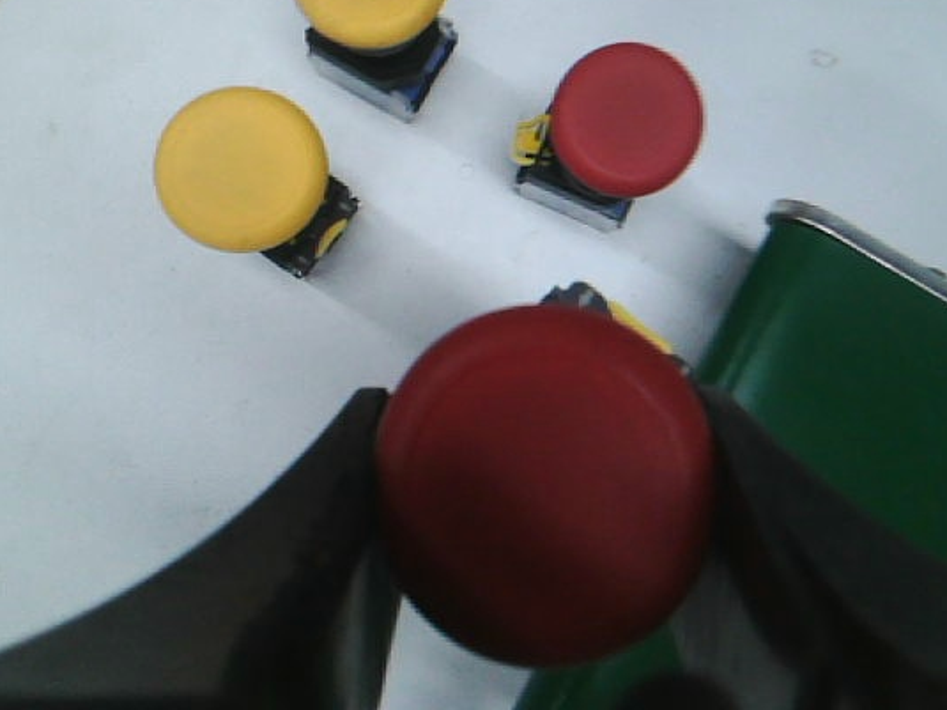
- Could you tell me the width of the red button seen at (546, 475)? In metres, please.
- 0.037 m wide.
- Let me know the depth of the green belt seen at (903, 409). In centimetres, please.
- Looks like 21.5 cm.
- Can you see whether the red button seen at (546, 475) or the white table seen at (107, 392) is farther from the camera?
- The white table, I'd say.
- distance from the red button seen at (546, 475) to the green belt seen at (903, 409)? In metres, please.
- It's about 0.151 m.
